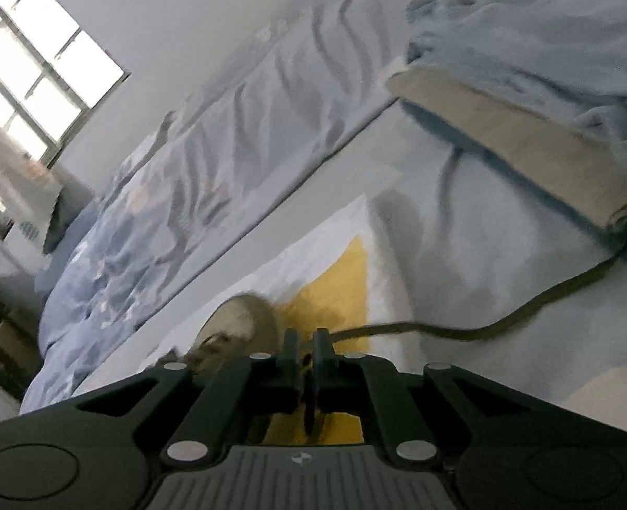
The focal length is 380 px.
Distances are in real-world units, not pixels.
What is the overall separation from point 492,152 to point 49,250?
5.111 ft

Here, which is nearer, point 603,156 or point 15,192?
point 603,156

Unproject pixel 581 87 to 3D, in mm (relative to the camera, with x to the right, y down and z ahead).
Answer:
(157, -95, 171)

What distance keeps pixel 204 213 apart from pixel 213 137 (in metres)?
0.188

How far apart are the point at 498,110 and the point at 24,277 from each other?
1818mm

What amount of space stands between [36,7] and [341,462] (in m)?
1.897

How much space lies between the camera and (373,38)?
2.263ft

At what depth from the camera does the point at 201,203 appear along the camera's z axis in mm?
805

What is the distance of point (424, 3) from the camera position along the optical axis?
34.0cm

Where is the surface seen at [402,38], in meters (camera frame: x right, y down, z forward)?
(0.175, -0.414, 0.655)

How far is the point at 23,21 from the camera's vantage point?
1.078 m

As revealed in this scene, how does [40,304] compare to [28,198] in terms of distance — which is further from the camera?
[40,304]

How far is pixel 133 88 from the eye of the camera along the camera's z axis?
1184 millimetres

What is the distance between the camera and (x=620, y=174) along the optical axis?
160 mm

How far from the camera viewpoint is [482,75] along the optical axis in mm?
268

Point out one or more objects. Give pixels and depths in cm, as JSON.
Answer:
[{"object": "folded clothes", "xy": [550, 101], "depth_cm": 19.8}]

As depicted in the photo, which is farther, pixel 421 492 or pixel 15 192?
pixel 15 192

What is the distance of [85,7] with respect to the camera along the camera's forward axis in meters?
1.027
